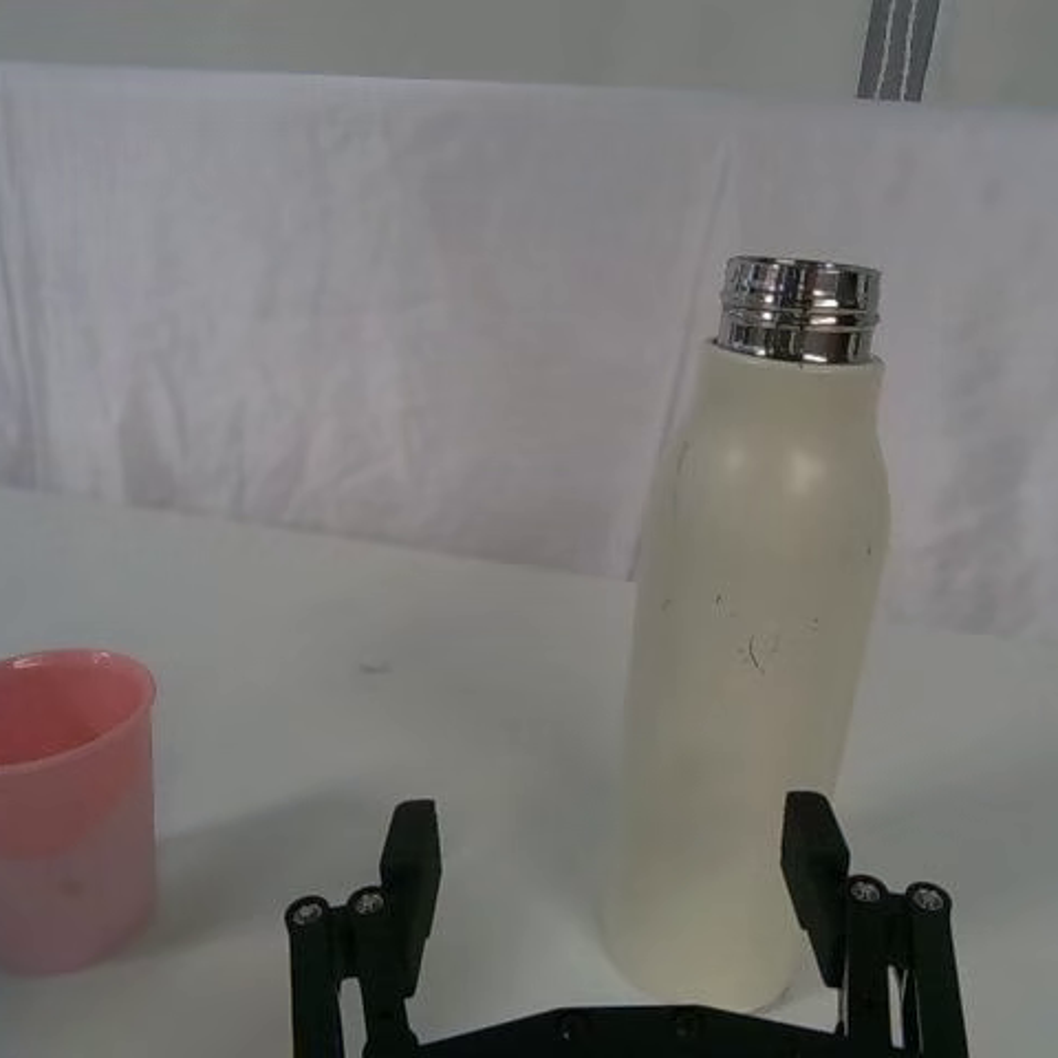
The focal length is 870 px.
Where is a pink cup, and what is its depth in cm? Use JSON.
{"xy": [54, 865], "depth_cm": 25.4}
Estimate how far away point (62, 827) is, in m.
0.250
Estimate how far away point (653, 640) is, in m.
0.244
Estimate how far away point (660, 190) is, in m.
0.555
